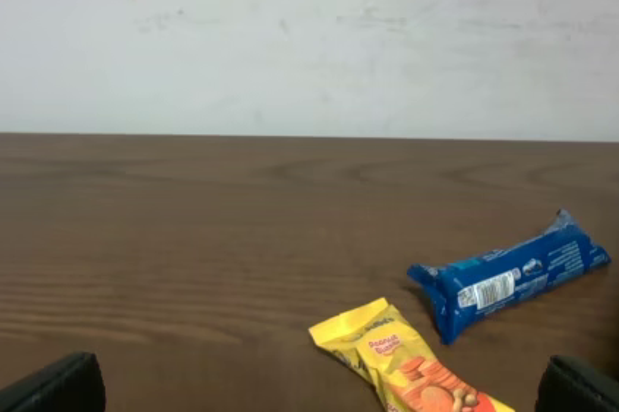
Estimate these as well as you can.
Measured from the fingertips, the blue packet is 257 mm away.
